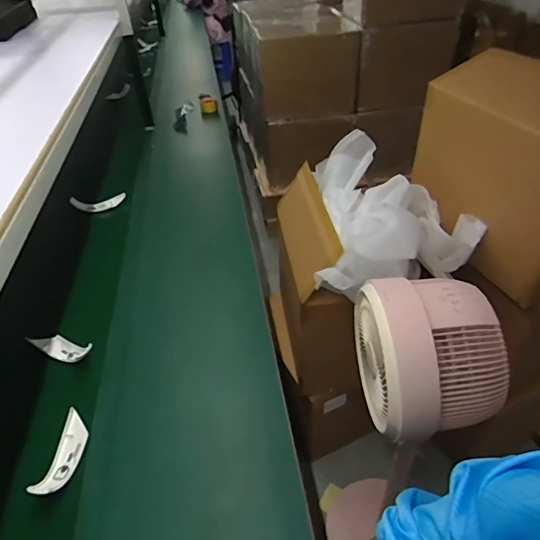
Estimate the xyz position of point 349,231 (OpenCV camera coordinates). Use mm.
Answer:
(183, -88, 1022)

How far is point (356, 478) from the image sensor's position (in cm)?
154.0

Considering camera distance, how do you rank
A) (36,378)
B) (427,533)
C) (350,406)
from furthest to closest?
(350,406), (36,378), (427,533)

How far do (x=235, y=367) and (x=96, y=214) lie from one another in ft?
2.900

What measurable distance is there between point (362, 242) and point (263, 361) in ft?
1.180

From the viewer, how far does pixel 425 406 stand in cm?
64.7

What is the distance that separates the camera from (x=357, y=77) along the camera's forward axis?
2.270 m

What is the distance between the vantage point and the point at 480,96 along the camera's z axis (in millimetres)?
1027

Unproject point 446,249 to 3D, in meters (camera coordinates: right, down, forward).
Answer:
(0.438, -0.050, 1.099)

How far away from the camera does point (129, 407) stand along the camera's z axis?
3.048 ft

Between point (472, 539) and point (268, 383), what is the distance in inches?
24.34

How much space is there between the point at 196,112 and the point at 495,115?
5.656 feet

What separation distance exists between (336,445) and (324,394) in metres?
0.289

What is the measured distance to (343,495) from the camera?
1455 millimetres

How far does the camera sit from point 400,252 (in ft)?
3.416

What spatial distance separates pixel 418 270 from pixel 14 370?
974 millimetres

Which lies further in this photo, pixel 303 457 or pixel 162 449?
pixel 303 457

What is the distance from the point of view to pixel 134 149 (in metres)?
2.120

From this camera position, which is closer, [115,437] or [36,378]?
[115,437]

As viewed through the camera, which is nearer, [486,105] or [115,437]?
[115,437]

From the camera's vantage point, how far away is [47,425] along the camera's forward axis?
35.56 inches

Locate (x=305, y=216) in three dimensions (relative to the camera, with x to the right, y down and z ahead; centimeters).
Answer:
(10.0, -15.1, 124.7)

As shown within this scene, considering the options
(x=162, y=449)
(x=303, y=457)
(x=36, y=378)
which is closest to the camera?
(x=162, y=449)
